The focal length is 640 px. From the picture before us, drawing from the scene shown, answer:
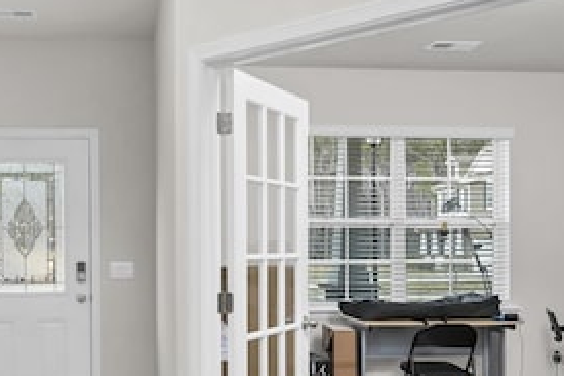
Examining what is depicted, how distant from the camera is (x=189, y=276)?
7.92ft

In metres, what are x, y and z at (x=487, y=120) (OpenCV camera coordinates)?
(1.58, -0.51, 5.47)

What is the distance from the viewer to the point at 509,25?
4393mm

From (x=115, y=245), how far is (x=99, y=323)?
54 cm

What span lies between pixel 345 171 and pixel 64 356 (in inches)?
103

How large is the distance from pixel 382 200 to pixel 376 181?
157mm

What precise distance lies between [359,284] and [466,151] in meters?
1.37

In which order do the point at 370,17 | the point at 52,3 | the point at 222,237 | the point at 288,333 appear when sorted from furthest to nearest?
the point at 52,3
the point at 288,333
the point at 222,237
the point at 370,17

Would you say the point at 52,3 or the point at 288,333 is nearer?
the point at 288,333

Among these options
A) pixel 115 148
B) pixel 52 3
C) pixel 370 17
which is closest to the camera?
pixel 370 17

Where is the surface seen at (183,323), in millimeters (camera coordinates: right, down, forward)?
(-390, 533, 2445)

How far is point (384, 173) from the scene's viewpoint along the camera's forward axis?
536 cm

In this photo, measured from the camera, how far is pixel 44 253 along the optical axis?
4.12 m

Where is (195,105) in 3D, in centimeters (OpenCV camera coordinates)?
(-34, -31, 245)

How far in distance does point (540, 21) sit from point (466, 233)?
1783 millimetres

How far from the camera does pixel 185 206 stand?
2455 millimetres

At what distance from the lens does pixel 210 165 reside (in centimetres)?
242

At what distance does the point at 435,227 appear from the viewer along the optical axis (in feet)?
17.7

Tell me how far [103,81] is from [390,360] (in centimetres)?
301

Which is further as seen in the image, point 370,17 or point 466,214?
point 466,214

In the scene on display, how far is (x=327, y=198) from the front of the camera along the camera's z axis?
5246 millimetres

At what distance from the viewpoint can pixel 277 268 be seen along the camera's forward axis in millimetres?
2884
